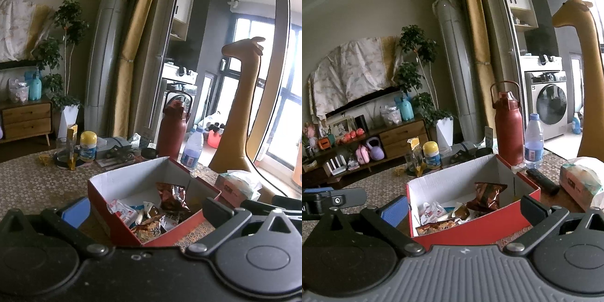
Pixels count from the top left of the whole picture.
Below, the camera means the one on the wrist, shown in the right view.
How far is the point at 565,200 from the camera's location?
38.4cm

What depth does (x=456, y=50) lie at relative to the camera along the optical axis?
5.017ft

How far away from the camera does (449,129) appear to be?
6.325ft

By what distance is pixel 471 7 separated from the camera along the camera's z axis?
3.978ft

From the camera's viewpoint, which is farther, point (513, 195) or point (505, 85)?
point (505, 85)

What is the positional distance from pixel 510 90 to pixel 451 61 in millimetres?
674

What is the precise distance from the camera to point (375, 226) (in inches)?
2.71

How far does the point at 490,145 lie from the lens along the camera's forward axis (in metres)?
0.701

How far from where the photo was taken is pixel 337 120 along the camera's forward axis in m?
1.817

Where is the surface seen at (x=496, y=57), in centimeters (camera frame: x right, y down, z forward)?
(40.1, -90.0, 146.3)

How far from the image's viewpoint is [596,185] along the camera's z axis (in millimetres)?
300

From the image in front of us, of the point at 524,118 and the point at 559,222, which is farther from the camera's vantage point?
the point at 524,118

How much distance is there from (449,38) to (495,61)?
1.747ft

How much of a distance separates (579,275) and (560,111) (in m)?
2.205

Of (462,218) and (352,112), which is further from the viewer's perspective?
(352,112)

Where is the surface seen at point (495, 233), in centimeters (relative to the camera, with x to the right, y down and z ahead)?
(8.7, 17.0, 32.4)

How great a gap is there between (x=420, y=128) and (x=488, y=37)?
115.6cm
